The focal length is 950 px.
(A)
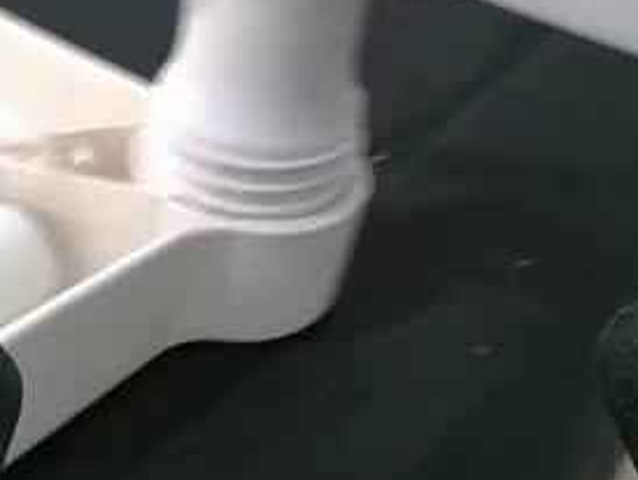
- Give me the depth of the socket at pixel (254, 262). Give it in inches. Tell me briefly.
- 9 in from the camera.
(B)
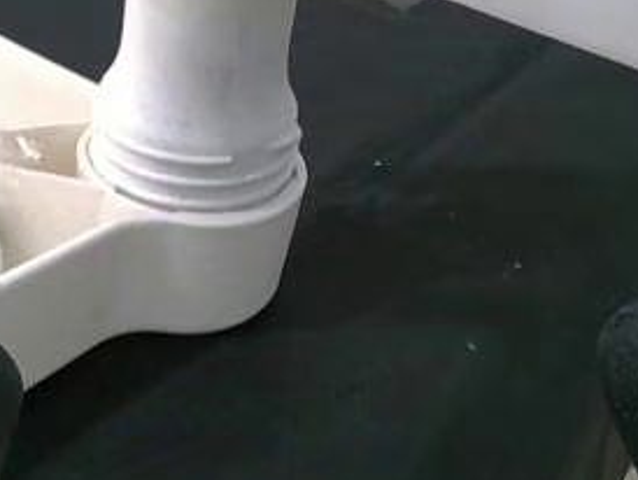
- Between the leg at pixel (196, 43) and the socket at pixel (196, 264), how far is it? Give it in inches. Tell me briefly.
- About 2 in apart.
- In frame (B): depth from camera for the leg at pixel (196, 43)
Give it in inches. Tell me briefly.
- About 8 in from the camera.
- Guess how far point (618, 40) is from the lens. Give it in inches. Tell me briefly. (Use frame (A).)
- Roughly 18 in.
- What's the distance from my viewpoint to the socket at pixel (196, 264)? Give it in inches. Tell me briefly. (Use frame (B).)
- 8 in from the camera.
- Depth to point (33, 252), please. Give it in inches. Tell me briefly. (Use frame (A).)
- About 8 in.
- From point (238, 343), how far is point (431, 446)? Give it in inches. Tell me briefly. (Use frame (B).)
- About 2 in.
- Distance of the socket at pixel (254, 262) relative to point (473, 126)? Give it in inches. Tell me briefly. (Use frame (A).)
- Estimated: 6 in.
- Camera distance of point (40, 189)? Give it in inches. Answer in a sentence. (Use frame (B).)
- Its depth is about 9 in.
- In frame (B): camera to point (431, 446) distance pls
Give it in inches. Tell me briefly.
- 9 in or so.
